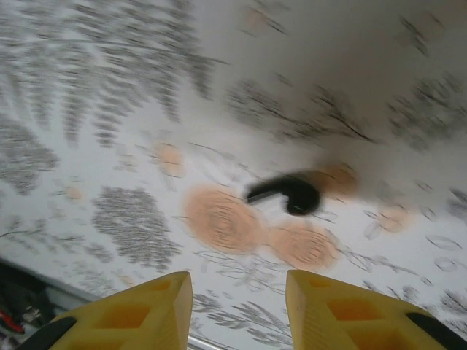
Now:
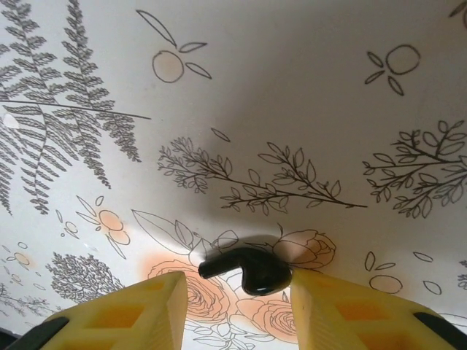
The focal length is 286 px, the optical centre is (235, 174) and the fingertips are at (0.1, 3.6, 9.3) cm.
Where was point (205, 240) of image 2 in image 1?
[251, 173]
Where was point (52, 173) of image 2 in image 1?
[126, 109]
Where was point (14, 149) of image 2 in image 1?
[96, 86]
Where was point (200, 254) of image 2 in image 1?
[244, 186]
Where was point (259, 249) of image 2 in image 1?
[297, 180]
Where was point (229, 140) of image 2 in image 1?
[290, 84]
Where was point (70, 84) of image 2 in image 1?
[167, 31]
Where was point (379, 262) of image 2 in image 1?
[390, 191]
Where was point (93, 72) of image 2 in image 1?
[189, 23]
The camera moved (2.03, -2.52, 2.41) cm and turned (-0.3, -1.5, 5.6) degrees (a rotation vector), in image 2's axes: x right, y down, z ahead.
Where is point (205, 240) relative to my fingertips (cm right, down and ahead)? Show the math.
Same point in image 1: (251, 173)
Lens distortion: small
With the camera's turn undone = (251, 173) rotated by (0.3, 1.5, -5.6) degrees = (258, 170)
Parallax in y = 170 - 240 = -70 px
Pixels from centre = 170 - 174 = -4 px
Depth = (focal length * move down - pixels from centre * move ahead) / parallax = (286 * (-2.52) - (-4) * 2.41) / (-70) = (-720.72 - (-9.64)) / (-70) = -711.08 / (-70) = 10.2 cm
Right of the camera = (x - centre x) * depth / focal length = (205 - 235) * 10.2 / 286 = -1.1 cm
Down from the camera = (y - centre y) * depth / focal length = (240 - 174) * 10.2 / 286 = 2.4 cm
From the fingertips = (right, down, depth) - fingertips = (-1.1, 2.4, 10.2) - (0.1, 3.6, 9.3) = (-1.2, -1.2, 0.9) cm
Would closing now pinch that exact spot? maybe
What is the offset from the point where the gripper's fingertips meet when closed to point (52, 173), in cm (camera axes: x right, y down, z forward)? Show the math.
Same point in image 1: (126, 109)
Lens distortion: small
With the camera's turn undone = (126, 109) rotated by (0.3, 1.5, -5.6) degrees = (129, 119)
Parallax in x = 129 - 52 = 77 px
Pixels from centre = 129 - 235 = -106 px
Depth = (focal length * move right - pixels from centre * move ahead) / parallax = (286 * 2.03 - (-106) * 2.41) / 77 = (580.58 - (-255.46)) / 77 = 836.04 / 77 = 10.9 cm
Right of the camera = (x - centre x) * depth / focal length = (52 - 235) * 10.9 / 286 = -7.0 cm
Down from the camera = (y - centre y) * depth / focal length = (173 - 174) * 10.9 / 286 = 0.0 cm
From the fingertips = (right, down, depth) - fingertips = (-7.0, 0.0, 10.9) - (0.1, 3.6, 9.3) = (-7.1, -3.6, 1.6) cm
Would closing now pinch that exact spot? no
